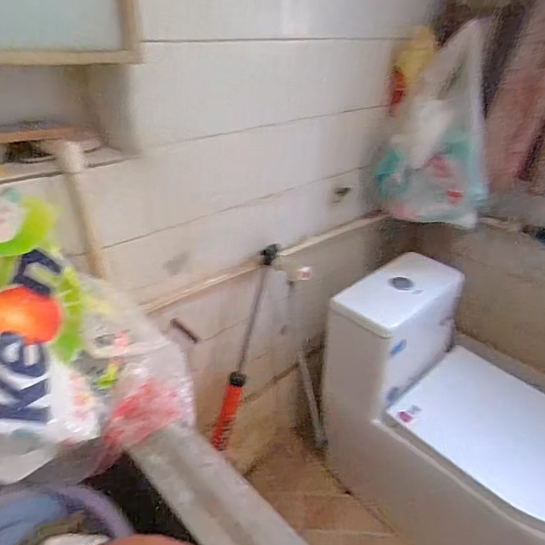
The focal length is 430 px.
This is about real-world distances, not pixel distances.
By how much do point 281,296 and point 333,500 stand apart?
0.662m

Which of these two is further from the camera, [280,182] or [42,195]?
[280,182]

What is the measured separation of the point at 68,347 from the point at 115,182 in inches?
11.02

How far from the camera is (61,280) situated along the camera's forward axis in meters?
0.571

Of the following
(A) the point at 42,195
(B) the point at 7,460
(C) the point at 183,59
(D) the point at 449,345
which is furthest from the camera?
(D) the point at 449,345

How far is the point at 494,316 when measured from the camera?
1386 mm

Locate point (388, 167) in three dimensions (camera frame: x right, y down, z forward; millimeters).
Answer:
(284, -257, 1052)

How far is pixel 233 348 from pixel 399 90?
28.22 inches

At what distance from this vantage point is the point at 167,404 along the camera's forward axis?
22.67 inches

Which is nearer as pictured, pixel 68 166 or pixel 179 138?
pixel 68 166

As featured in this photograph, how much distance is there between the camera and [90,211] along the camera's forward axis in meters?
0.670

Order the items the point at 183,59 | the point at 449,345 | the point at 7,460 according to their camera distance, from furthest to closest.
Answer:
1. the point at 449,345
2. the point at 183,59
3. the point at 7,460

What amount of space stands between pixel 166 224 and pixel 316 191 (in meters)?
0.418

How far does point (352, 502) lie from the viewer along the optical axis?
1253mm

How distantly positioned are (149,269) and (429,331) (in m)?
0.692

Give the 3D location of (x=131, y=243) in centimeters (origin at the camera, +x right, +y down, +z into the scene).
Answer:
(-25.5, -5.2, 77.4)

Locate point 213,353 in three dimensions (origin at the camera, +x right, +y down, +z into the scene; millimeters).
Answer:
(-138, 190, 1004)

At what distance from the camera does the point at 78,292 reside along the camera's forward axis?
58.3cm

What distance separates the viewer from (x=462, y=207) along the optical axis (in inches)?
40.29

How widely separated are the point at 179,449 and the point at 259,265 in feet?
1.620

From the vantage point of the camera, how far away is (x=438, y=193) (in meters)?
1.033

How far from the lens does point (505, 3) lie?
2.791ft

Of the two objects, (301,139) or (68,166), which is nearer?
(68,166)
